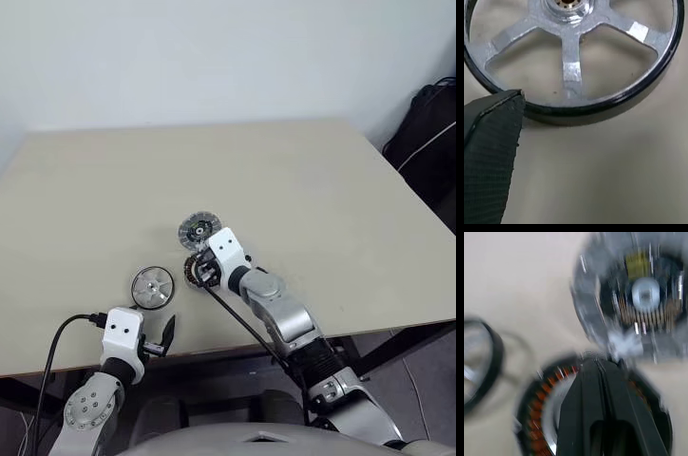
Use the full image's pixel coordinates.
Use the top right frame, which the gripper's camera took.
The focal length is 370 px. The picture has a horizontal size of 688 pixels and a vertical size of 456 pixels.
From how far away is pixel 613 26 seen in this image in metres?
0.127

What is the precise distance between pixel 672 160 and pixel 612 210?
2.6 cm

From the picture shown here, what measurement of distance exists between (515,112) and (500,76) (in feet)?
0.169

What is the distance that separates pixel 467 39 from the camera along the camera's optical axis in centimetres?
13.2

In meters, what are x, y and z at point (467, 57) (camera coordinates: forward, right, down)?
(0.129, -0.037, -0.019)

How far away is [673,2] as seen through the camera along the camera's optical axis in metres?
0.130

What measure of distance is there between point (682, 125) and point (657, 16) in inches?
2.18

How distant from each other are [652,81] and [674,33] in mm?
20

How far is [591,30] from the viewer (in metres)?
0.129

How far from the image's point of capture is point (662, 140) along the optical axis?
0.418 ft

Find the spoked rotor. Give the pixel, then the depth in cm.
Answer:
(569, 17), 12.8 cm

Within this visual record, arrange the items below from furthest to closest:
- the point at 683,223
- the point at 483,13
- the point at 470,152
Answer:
the point at 483,13
the point at 683,223
the point at 470,152

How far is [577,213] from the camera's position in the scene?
117mm

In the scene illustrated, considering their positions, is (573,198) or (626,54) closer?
(573,198)

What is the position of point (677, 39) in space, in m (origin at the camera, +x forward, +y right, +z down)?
(0.125, 0.036, -0.025)

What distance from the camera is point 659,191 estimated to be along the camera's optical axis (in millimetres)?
118

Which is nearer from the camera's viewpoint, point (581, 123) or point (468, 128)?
point (468, 128)

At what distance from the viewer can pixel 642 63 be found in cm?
14.5
